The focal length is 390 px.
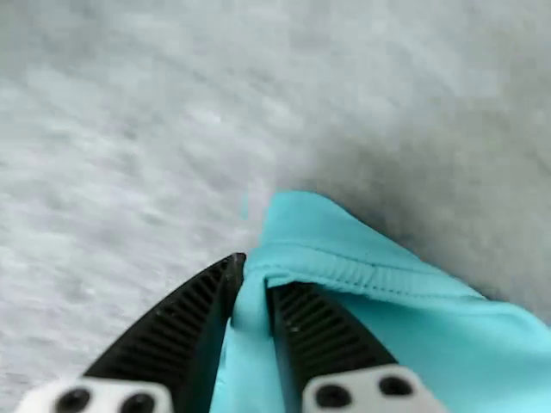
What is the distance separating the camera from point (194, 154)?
0.140 metres

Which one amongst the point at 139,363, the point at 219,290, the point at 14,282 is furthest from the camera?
the point at 14,282

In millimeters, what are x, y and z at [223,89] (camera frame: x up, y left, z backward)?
(37, 14, -130)

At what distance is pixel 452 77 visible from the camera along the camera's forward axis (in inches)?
4.92

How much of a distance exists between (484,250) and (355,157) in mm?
66

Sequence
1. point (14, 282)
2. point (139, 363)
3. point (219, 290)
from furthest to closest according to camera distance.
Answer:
point (14, 282) → point (219, 290) → point (139, 363)

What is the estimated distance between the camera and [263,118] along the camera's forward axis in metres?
0.134

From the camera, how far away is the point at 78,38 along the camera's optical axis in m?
0.123

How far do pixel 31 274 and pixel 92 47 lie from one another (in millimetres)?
98

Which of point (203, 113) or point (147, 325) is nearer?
point (147, 325)

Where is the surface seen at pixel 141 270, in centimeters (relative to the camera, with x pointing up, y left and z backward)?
(-2.8, 5.1, -16.1)

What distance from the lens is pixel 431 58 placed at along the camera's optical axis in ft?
0.402

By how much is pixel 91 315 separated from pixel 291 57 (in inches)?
5.45

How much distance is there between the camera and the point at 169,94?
0.430 ft

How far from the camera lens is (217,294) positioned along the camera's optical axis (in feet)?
0.363

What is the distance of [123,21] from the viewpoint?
121 mm

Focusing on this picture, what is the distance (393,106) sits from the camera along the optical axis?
0.428 ft

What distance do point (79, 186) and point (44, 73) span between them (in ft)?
0.133

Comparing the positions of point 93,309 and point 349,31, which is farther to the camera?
point 93,309

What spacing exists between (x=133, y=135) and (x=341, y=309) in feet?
0.297

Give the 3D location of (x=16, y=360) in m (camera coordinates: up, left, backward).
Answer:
(-0.077, 0.119, -0.188)

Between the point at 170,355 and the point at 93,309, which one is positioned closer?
the point at 170,355

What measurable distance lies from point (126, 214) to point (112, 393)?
0.292 ft
